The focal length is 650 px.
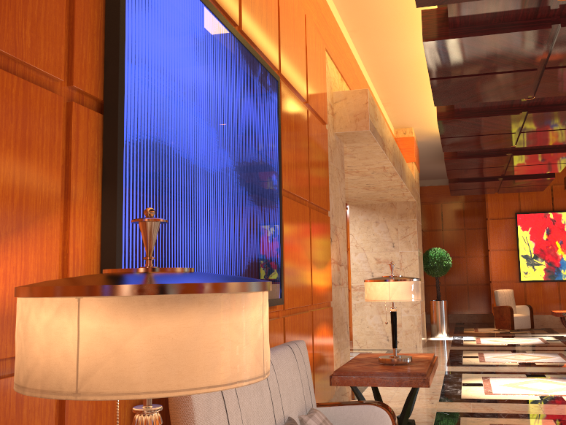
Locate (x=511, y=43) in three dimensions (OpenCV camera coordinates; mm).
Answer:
(1990, -1469, 5527)

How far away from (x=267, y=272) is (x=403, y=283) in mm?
1625

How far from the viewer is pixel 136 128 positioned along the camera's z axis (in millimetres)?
2304

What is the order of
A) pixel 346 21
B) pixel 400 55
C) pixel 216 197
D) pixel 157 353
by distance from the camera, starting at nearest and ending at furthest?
pixel 157 353, pixel 216 197, pixel 346 21, pixel 400 55

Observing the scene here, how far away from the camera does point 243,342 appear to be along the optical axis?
1086mm

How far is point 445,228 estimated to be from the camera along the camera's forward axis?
1875 centimetres

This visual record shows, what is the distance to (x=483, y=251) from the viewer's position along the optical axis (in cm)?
1839

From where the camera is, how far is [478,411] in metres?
6.16

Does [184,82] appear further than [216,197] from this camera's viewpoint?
No

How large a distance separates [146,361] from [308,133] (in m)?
4.27

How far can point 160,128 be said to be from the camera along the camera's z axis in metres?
2.49

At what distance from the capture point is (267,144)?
3848mm

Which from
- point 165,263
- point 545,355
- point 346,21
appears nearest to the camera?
point 165,263

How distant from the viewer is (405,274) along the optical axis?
39.9 ft

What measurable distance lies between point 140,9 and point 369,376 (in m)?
3.22

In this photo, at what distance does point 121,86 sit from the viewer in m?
2.20

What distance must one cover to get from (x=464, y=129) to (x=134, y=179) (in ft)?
23.6

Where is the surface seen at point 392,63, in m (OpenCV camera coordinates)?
(1.49, -2.02, 8.68)

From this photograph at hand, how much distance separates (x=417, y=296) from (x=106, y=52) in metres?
3.49

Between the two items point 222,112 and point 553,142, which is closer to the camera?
point 222,112

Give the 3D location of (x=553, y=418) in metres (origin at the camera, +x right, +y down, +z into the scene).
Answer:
(2.42, 1.85, 5.75)

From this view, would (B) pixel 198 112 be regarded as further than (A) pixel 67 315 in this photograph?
Yes

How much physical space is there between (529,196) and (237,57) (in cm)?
1429
